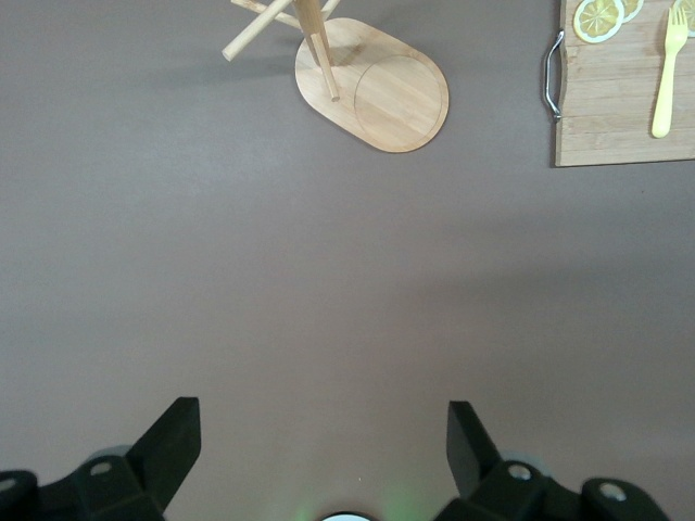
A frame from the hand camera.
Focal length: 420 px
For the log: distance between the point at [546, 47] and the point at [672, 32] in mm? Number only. 149
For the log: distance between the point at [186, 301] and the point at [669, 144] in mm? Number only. 723
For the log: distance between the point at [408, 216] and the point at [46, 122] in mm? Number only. 534
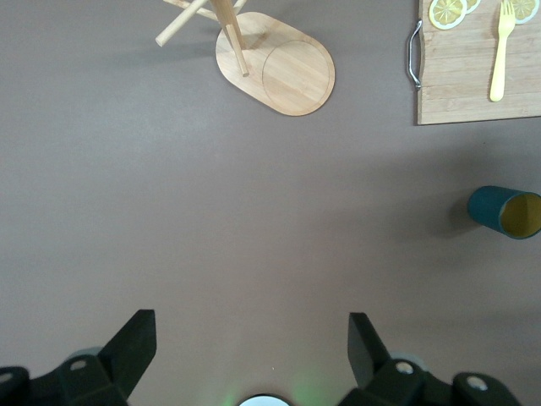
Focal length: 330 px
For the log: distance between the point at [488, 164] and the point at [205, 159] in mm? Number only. 535
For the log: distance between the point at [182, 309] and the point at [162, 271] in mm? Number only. 91
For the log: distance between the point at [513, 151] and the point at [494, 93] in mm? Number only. 123
